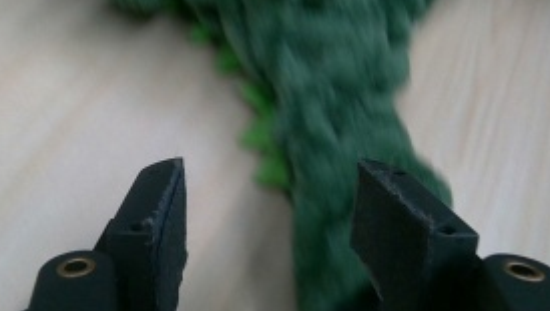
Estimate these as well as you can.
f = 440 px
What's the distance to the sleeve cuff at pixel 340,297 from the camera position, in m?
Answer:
0.124
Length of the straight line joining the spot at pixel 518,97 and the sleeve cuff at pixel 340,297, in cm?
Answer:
16.2
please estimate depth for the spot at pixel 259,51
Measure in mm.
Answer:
180
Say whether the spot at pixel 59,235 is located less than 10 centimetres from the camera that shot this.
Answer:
No
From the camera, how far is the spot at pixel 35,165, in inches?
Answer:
6.1
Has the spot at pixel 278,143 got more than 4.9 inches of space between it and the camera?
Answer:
Yes
